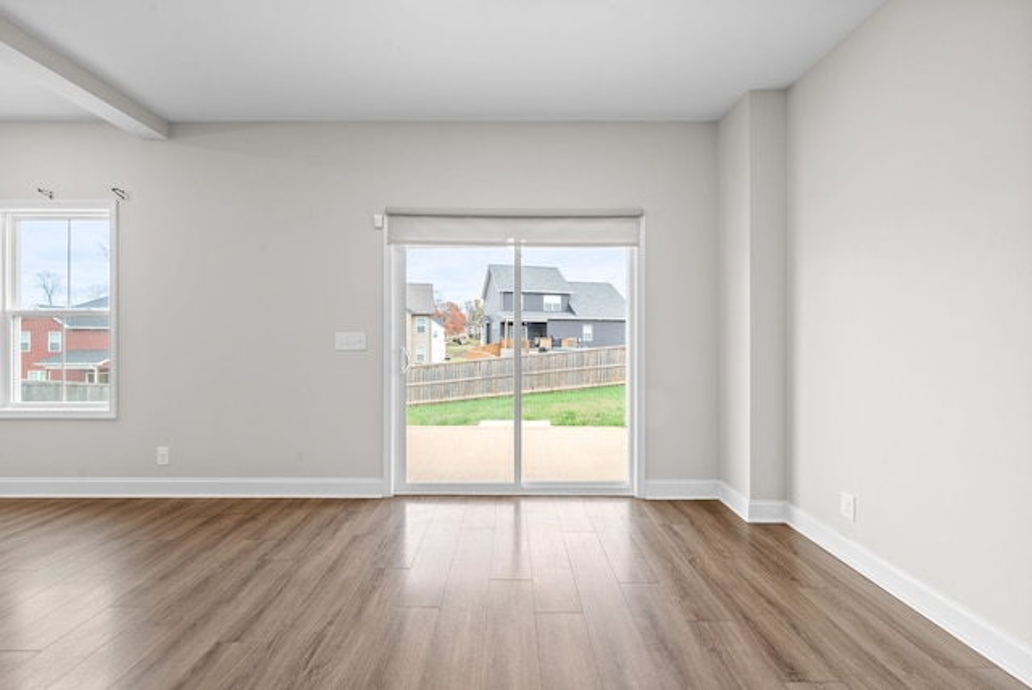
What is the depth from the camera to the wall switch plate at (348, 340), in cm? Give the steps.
Opposite edges: (334, 341), (366, 341)
Real span across the view ≈ 23.3 cm
Span in the image = 366 − 334 = 32 px
Focal length ≈ 630 px
Distance from the camera = focal length × real span ÷ span in the image = 630 × 23.3 ÷ 32 = 458.7 cm
